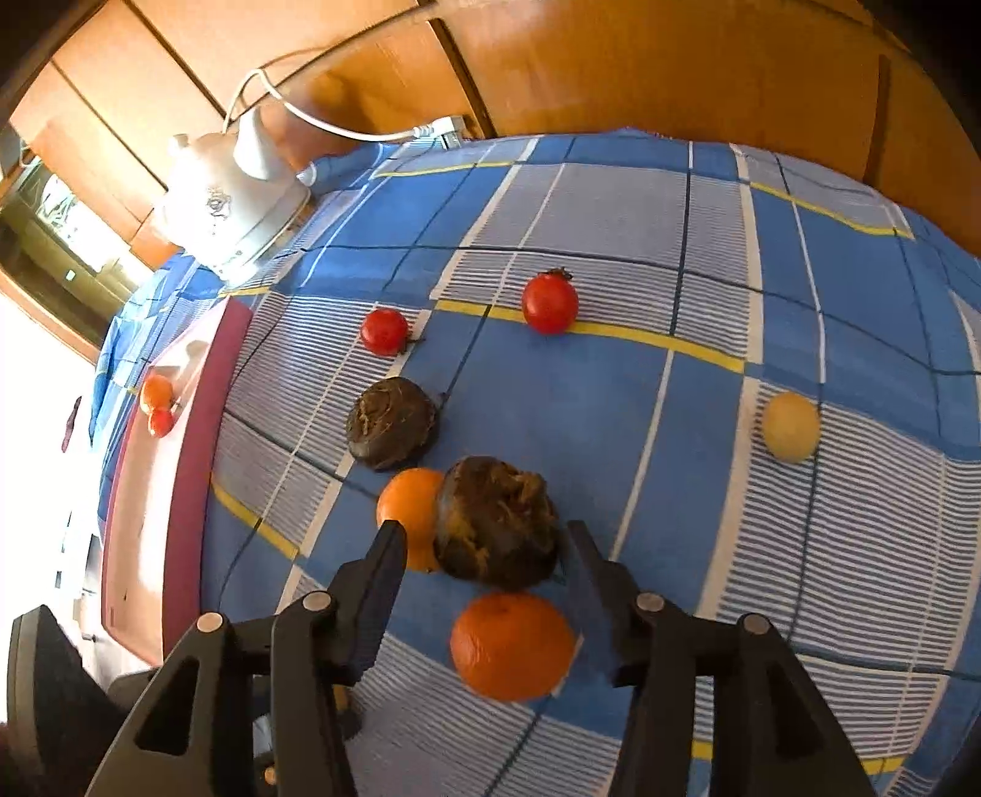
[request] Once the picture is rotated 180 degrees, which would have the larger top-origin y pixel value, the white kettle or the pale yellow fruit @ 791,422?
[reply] the white kettle
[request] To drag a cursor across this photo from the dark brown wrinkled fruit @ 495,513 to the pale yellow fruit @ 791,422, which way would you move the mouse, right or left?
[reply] right
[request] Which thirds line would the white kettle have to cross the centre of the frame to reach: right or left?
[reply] right
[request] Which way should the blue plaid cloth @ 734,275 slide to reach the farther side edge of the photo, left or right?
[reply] left
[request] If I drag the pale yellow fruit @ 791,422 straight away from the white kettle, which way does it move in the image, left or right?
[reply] right
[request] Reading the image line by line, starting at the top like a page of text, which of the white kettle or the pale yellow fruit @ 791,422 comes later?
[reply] the pale yellow fruit
